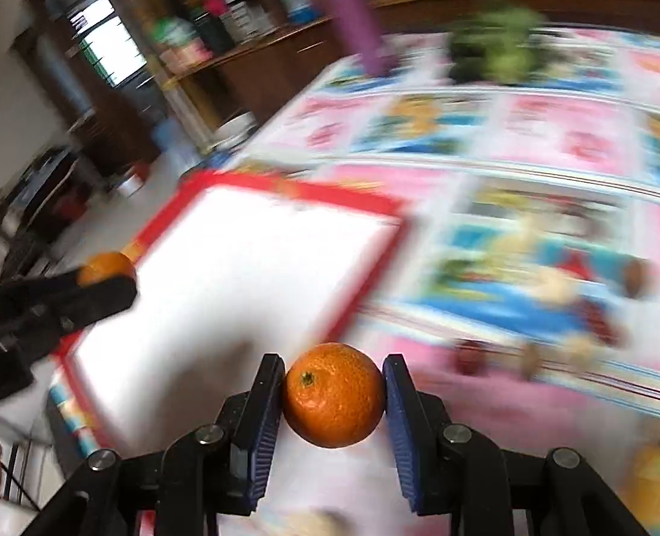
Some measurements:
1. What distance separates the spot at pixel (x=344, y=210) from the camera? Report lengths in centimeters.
27.7 centimeters
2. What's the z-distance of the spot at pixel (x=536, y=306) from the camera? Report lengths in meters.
0.177 meters
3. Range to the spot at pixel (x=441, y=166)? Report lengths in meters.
0.284 meters
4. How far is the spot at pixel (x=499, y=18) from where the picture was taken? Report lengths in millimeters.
285 millimeters
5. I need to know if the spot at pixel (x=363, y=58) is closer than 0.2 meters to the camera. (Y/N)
N
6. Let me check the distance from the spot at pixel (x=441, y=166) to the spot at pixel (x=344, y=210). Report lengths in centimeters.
9.0 centimeters
